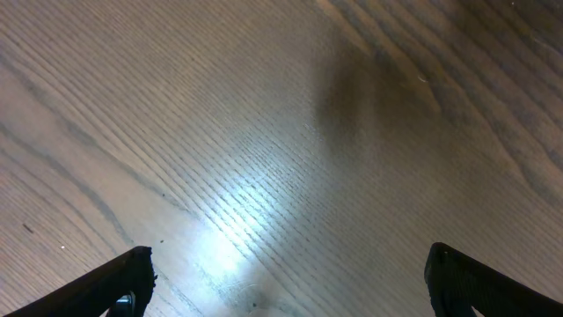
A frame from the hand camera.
Where along the depth axis is the spot at column 537, row 302, counting from the camera, in millimeters?
Answer: 58
Where along the depth axis is the spot at column 329, row 91, counting from the camera, in millimeters?
Answer: 204
Where along the depth axis is the spot at column 43, row 138, counting from the camera, in millimeters?
Answer: 251
Where along the depth axis is the spot at column 492, row 217, counting from the camera, in millimeters?
Answer: 199
Where along the depth axis is the spot at column 50, row 136, counting from the camera, in millimeters?
Answer: 249
